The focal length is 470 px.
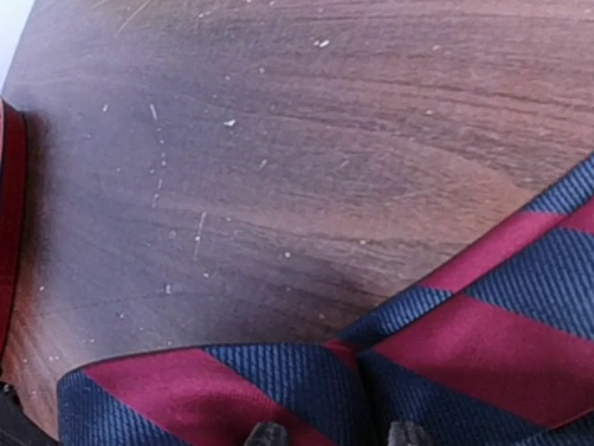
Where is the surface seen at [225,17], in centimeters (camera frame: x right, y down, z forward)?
(-3.2, -8.9, 19.2)

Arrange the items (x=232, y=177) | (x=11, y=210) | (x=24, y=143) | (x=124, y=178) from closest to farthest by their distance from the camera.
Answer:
(x=232, y=177) → (x=124, y=178) → (x=11, y=210) → (x=24, y=143)

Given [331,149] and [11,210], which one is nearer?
[331,149]

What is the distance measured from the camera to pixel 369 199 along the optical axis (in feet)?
0.425

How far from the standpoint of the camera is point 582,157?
0.305 feet

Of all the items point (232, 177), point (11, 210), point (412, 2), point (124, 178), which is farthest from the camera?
point (11, 210)

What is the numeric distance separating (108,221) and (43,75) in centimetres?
23.1

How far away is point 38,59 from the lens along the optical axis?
39.8 centimetres

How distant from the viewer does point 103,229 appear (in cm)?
23.0

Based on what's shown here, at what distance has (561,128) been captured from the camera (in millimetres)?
97

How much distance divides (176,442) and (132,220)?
137 mm

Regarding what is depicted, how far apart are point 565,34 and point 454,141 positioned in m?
0.041

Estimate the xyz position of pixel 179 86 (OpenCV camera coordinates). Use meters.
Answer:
(-0.054, -0.061, 0.204)

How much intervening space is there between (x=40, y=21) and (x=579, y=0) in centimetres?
51.4

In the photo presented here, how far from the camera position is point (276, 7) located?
6.69 inches

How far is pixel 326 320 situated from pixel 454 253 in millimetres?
42

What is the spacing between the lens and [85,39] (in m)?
0.310

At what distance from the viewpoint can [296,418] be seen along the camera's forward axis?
9.8 cm

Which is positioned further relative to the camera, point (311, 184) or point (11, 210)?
point (11, 210)

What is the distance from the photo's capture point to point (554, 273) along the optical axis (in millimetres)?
86

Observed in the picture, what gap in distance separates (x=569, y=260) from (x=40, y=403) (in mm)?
308

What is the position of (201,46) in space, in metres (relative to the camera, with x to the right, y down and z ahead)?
(-0.044, -0.078, 0.199)

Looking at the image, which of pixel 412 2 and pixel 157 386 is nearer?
pixel 157 386
